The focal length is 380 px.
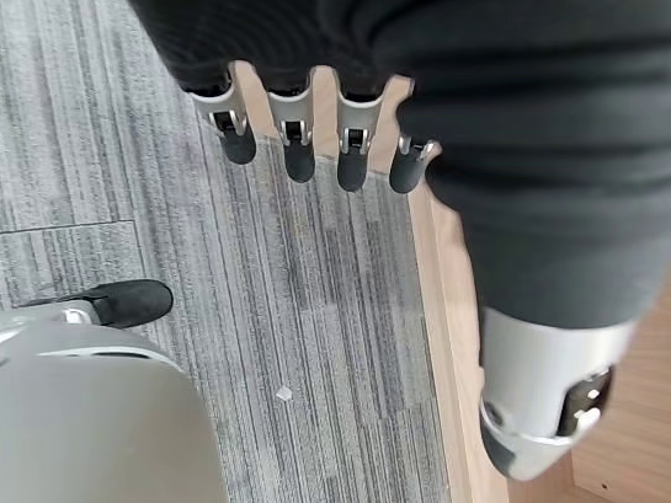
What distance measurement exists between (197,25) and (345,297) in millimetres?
649

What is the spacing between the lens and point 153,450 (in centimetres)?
12.8

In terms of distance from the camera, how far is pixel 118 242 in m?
0.538

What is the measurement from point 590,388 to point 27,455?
14.6 centimetres

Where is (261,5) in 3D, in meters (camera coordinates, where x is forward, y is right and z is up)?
(0.068, -0.013, 0.041)

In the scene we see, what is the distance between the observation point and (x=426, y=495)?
30.79 inches

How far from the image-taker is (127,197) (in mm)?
549

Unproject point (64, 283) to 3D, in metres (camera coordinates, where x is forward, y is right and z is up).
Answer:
(0.504, -0.362, -0.043)

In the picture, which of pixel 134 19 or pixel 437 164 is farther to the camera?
pixel 134 19

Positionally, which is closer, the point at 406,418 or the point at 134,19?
the point at 134,19

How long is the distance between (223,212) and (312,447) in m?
0.437

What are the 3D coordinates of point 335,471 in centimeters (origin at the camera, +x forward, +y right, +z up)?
(68.2, 0.0, -40.7)

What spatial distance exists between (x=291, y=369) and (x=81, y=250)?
0.363 m

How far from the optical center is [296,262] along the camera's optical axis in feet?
2.190

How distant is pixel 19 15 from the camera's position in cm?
50.3

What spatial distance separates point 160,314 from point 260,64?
1.778 ft

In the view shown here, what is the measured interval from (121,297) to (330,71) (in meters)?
0.390

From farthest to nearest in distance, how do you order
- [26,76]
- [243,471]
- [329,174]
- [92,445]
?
[329,174] > [243,471] > [26,76] > [92,445]

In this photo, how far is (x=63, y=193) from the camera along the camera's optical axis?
0.512 m

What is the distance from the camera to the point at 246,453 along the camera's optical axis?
606 millimetres

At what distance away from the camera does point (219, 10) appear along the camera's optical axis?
7.1cm

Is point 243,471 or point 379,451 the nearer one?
point 243,471

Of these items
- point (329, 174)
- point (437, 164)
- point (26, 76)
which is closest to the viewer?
point (437, 164)
